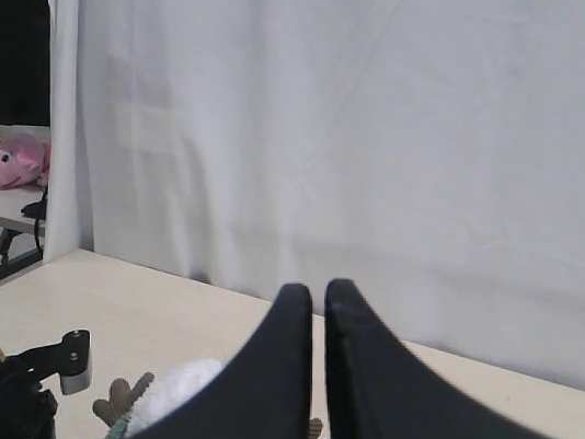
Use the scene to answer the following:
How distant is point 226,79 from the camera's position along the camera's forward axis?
2.566 feet

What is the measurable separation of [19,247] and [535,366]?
51.91 inches

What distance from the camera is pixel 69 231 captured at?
39.03 inches

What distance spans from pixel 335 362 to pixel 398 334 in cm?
72.4

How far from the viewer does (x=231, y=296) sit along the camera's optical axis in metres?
0.882

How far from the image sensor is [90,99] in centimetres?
89.1

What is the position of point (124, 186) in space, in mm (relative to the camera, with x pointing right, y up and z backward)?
(-286, 56, -922)

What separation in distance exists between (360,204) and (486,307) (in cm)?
21.4

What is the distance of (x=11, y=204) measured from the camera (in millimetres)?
1229

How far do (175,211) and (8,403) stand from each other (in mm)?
511

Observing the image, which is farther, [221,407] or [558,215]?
[558,215]

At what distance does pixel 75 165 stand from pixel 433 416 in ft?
3.177

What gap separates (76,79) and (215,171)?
11.22 inches

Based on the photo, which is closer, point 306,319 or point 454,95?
point 306,319

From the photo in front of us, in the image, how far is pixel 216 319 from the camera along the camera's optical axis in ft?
2.697

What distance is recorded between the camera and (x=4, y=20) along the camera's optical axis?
42.79 inches

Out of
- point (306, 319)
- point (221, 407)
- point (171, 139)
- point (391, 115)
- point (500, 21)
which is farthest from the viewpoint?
point (171, 139)

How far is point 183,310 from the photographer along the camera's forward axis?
2.760ft

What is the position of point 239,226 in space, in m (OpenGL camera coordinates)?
(-0.085, -0.010, -0.861)

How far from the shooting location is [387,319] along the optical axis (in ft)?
2.599

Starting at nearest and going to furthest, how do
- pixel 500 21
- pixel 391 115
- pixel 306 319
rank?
1. pixel 306 319
2. pixel 500 21
3. pixel 391 115

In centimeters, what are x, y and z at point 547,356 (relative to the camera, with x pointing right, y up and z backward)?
(32.7, -17.5, -70.5)
